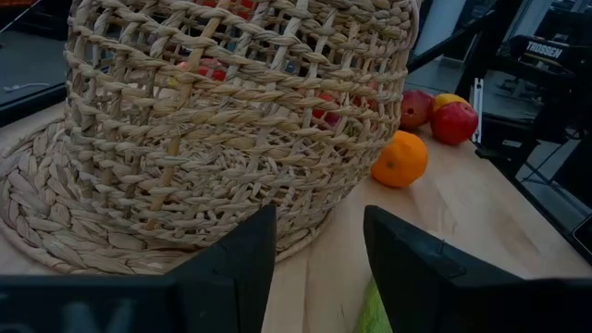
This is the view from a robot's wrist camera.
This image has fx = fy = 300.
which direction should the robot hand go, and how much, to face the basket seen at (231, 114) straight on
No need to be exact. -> Left 0.05 m; up 0.03 m.
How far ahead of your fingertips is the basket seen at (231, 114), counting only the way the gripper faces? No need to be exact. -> 0.08 m.
